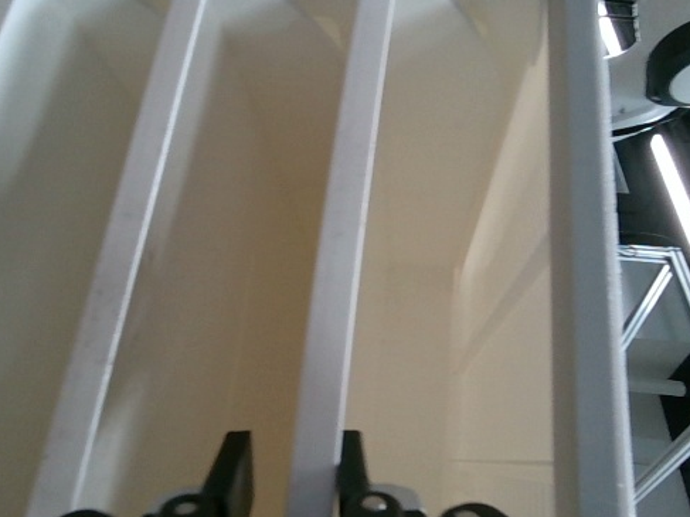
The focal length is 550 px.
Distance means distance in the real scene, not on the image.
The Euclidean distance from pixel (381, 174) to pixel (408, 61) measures 4 in.
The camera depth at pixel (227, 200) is 9 in.
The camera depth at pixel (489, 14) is 8 in.
